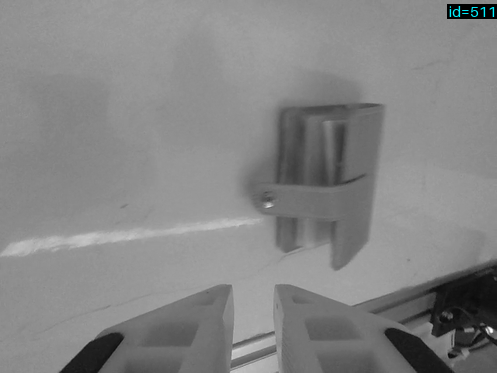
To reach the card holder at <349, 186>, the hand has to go right.
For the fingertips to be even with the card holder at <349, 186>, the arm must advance 9.8 centimeters.
